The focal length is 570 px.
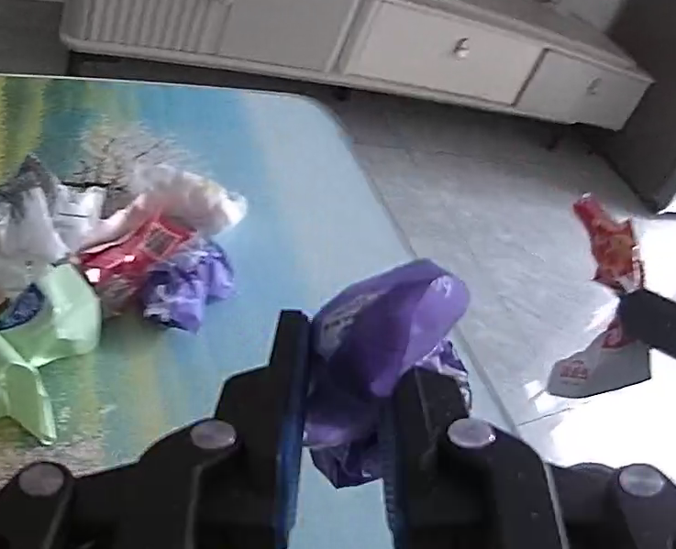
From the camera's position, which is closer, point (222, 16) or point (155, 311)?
point (155, 311)

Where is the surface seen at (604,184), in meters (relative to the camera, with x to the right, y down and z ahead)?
(0.933, -0.287, 1.797)

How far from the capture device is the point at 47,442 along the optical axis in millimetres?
225

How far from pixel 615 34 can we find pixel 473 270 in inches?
52.64

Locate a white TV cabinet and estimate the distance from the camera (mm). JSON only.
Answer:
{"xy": [350, 20], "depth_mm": 1187}

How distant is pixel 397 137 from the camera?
1480mm

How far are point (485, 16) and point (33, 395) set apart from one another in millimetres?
1386

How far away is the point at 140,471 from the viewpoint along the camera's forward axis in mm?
71

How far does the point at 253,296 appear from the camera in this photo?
330mm

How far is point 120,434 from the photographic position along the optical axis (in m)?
0.245

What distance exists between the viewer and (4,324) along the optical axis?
220mm

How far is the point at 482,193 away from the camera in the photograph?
144.5cm

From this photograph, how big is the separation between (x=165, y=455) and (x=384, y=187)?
1.254 metres

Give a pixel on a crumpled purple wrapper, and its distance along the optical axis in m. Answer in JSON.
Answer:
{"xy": [382, 327], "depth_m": 0.101}

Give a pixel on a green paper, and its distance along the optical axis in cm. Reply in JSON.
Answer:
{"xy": [2, 359], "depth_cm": 20.7}

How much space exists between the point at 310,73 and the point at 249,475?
1299mm

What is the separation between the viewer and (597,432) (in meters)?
0.996

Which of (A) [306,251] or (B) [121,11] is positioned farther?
(B) [121,11]

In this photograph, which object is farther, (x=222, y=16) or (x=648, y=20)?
(x=648, y=20)

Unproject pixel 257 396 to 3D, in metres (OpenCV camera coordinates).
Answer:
(-0.013, 0.020, 0.091)
